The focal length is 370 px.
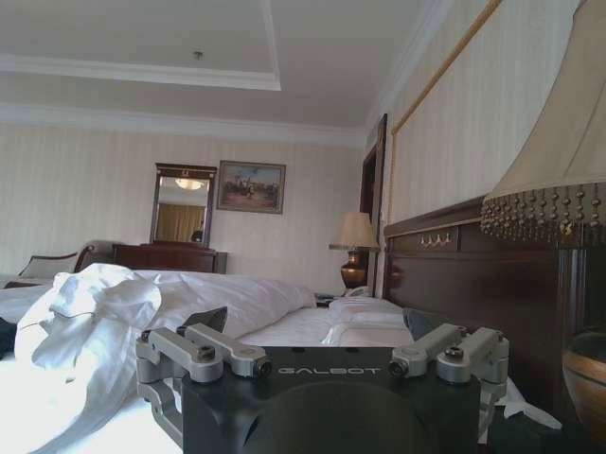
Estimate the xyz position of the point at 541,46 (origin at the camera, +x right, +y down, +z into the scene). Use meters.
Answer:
(0.726, -0.550, 1.107)

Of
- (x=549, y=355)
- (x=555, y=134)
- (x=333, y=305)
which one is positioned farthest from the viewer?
(x=333, y=305)

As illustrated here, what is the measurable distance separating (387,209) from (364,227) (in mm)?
252

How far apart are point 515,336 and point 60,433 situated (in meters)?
1.138

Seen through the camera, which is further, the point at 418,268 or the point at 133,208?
the point at 133,208

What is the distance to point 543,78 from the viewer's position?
3.525ft

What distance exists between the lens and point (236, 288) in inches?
64.69

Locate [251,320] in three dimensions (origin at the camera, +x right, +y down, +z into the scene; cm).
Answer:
(-20.7, 39.3, 160.5)

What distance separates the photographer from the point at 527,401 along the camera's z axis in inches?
37.91

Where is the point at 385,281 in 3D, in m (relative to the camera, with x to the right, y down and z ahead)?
(0.615, 0.370, 2.641)

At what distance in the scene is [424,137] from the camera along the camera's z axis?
7.130 feet

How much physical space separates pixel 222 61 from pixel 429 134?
2.145 meters

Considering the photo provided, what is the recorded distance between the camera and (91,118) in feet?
14.927

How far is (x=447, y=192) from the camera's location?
1.750m

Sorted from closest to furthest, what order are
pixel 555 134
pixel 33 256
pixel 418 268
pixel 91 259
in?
1. pixel 555 134
2. pixel 418 268
3. pixel 91 259
4. pixel 33 256

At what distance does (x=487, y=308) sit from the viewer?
1215 mm

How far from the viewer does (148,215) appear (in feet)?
14.687

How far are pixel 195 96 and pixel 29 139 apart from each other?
2.351 m

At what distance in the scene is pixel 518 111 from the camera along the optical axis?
1.199 meters

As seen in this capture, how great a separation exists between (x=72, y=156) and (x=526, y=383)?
16.663 feet

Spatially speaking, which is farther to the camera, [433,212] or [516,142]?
[433,212]

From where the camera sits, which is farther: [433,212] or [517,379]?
[433,212]

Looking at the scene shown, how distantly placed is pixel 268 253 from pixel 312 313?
2219 millimetres
